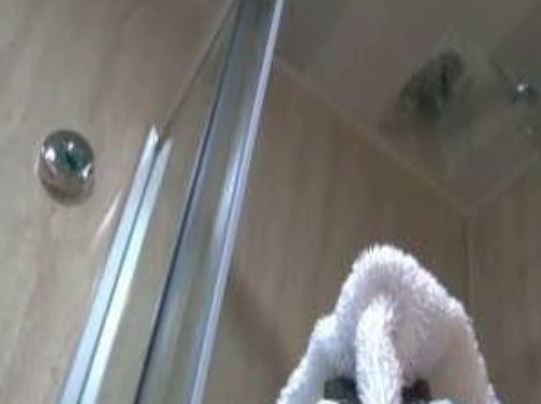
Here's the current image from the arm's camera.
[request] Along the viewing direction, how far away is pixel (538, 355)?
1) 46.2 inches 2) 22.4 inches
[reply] 1)
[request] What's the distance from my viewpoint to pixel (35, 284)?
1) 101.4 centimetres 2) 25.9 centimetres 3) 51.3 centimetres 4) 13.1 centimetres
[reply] 1)
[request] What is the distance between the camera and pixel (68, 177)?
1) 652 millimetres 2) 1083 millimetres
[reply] 2)
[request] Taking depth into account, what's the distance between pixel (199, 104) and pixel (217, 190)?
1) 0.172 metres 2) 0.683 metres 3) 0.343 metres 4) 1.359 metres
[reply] 3)
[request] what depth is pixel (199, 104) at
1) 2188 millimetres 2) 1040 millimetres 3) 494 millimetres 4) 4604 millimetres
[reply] 2)
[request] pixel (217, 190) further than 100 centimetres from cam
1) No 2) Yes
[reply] 1)
